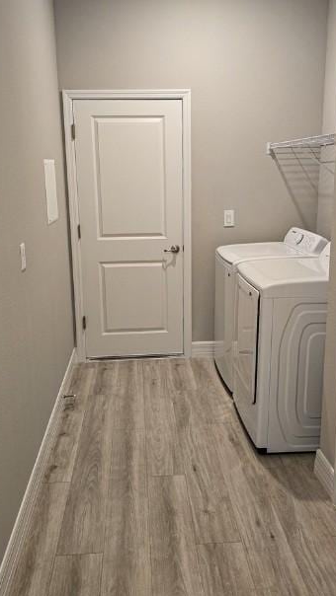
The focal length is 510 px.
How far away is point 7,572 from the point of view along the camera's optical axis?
71.0 inches

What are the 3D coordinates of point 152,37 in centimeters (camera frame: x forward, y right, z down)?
(340, -10, -178)

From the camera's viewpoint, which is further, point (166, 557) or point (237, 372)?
point (237, 372)

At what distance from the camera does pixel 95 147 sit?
355cm

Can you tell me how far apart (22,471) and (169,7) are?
9.87ft

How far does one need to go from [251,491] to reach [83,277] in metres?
2.02

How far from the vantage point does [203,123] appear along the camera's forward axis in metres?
3.56

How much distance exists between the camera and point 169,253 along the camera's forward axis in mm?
3756

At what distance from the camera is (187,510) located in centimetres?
221

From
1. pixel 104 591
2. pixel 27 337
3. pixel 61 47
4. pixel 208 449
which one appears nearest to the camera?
pixel 104 591

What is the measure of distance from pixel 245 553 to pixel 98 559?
1.84 ft

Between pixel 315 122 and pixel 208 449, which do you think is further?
pixel 315 122

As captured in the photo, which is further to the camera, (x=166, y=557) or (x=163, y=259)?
(x=163, y=259)

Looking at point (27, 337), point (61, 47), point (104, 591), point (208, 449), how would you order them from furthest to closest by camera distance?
point (61, 47) > point (208, 449) > point (27, 337) > point (104, 591)

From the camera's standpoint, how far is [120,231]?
3697 millimetres

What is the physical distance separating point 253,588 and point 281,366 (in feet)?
3.36

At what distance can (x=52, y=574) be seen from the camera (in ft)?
6.14

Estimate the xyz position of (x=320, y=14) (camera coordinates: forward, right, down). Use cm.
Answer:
(343, 105, -195)

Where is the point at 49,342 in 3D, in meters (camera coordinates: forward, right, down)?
(2.85, -0.66, 0.25)

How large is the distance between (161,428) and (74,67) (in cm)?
244

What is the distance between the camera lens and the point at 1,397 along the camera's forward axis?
1.79m

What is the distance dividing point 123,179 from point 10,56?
159 centimetres

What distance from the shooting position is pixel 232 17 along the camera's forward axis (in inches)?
134
